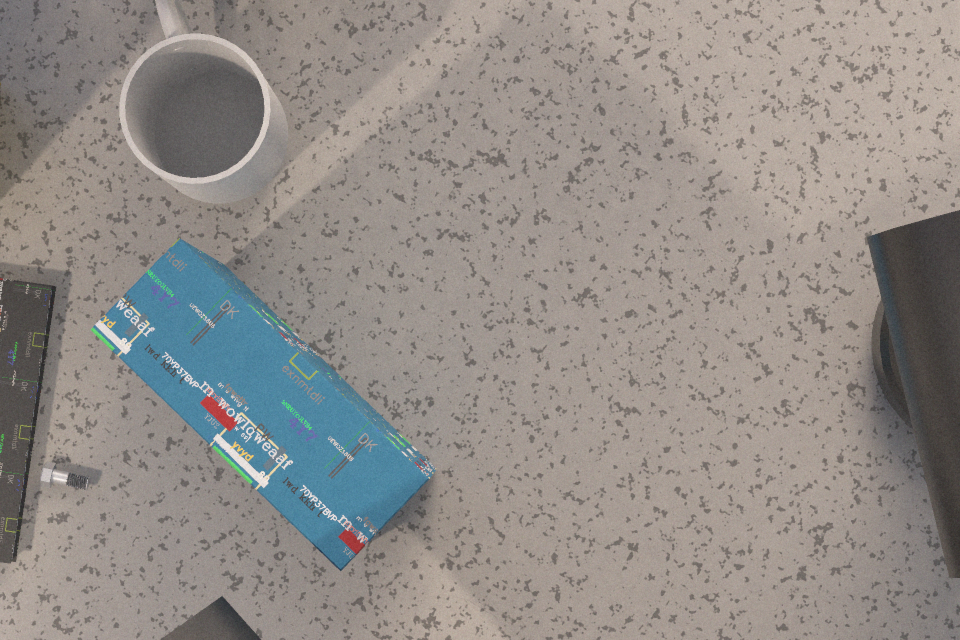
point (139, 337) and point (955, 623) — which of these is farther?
point (955, 623)

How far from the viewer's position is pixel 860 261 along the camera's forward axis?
1.29 meters

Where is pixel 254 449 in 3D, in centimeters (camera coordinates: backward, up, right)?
(-108.7, -6.1, -10.6)

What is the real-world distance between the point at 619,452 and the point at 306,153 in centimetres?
24.2

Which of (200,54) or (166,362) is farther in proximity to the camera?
(200,54)

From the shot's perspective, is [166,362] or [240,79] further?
[240,79]

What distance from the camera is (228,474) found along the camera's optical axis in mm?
1282

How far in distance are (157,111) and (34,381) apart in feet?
0.54

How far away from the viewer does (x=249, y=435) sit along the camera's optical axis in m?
1.09

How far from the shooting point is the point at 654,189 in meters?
1.29

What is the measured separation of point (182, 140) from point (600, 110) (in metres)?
0.23

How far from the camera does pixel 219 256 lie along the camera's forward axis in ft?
4.22

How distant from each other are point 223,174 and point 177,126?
0.394 feet

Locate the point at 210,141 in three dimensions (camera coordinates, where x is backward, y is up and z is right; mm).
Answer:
(-1286, 100, -150)

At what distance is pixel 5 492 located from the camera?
1.27 m

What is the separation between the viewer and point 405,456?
1.09m

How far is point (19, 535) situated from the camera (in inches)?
50.39
